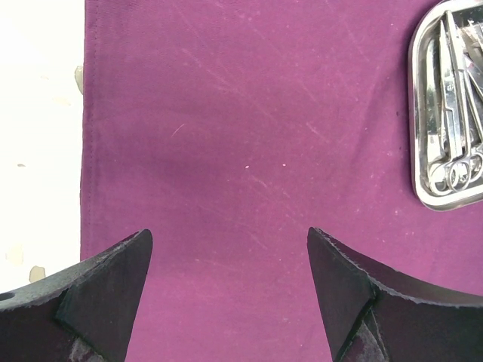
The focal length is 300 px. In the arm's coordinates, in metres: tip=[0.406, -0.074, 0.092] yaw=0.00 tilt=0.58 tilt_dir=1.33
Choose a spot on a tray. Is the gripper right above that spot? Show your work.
Tray: pixel (416, 113)
Going straight down, the gripper lands at: (218, 189)
Offset right in the picture ~ 0.153 m
Offset up in the picture ~ 0.055 m
Picture right, in the arm's axes = (cos(yaw), sin(yaw)) = (cos(0.00), sin(0.00)) = (1.000, 0.000)
Picture up, in the arm's axes = (-sin(yaw), cos(yaw)) = (0.000, 1.000)
Move = offset right * picture right + offset up * picture up = 0.153 * (1.000, 0.000) + 0.055 * (0.000, 1.000) = (0.153, 0.055) m
New position = tip + move = (0.406, -0.074) + (0.153, 0.055) = (0.559, -0.019) m
Length of the move = sqrt(0.153**2 + 0.055**2) = 0.163 m
Lined up (within 0.02 m)? 0.163 >= 0.02, so no
